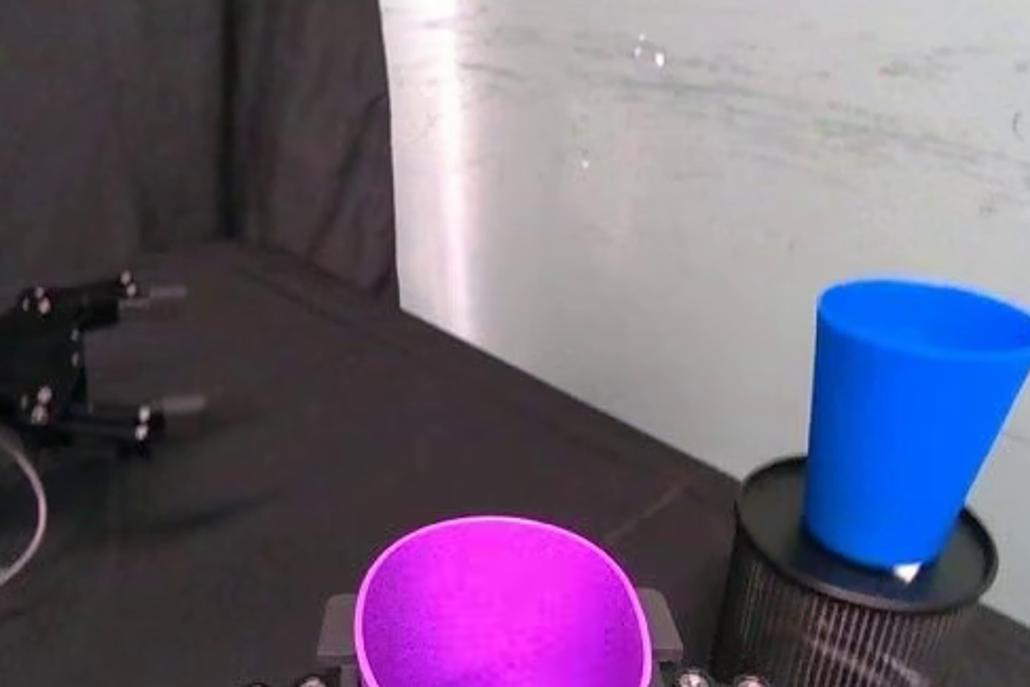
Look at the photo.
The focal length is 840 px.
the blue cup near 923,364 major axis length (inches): 4
